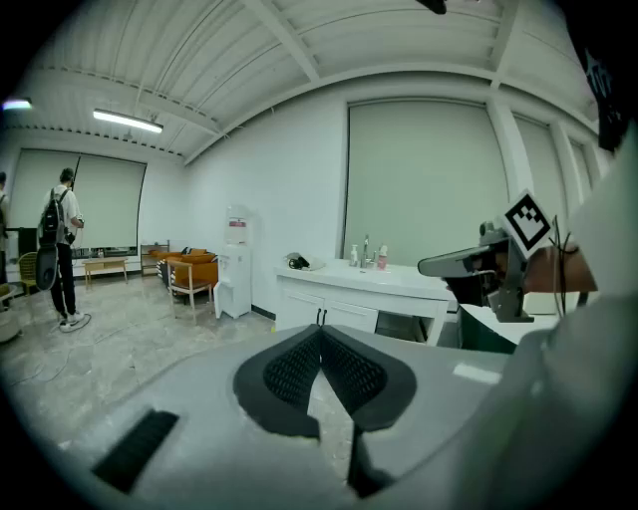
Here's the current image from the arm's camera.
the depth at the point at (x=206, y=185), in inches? The z-distance from the camera to the point at (x=206, y=185) is 89.6 inches.
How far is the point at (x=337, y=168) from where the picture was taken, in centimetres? From the viewpoint of this photo, the point at (x=337, y=168) is 126.7 centimetres away.
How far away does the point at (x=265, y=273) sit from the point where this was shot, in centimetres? Measured from the camera, the point at (x=265, y=273) is 163.7 centimetres away.
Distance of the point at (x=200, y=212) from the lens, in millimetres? The distance from the camera to the point at (x=200, y=212) is 2350 millimetres.
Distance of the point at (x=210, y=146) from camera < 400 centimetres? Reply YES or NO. YES.
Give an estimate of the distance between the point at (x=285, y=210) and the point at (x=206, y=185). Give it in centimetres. The distance from the point at (x=285, y=210) to the point at (x=206, y=185) is 206.9 centimetres.
